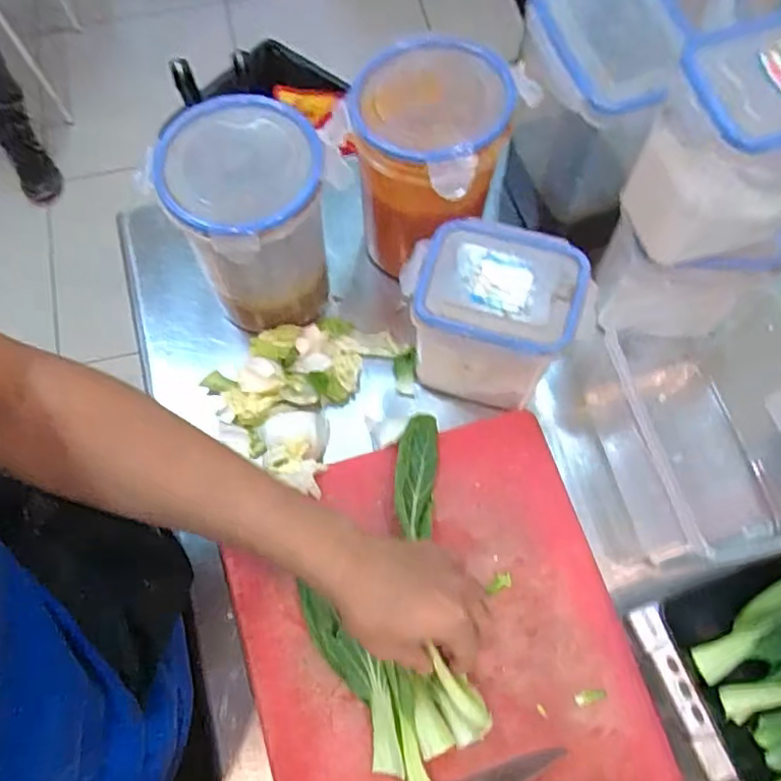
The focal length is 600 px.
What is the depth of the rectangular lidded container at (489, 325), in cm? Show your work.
Endpoints: (499, 224), (499, 409)
True size ≈ 15.7 cm
Size in the image = 409 - 224 = 185 px
Depth = focal length × true size / size in the image = 600 × 15.7 / 185 = 50.9 cm
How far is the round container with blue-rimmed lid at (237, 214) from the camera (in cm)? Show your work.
Endpoints: (249, 95), (249, 334)
True size ≈ 21.0 cm
Size in the image = 334 - 95 = 239 px
Depth = focal length × true size / size in the image = 600 × 21.0 / 239 = 52.7 cm
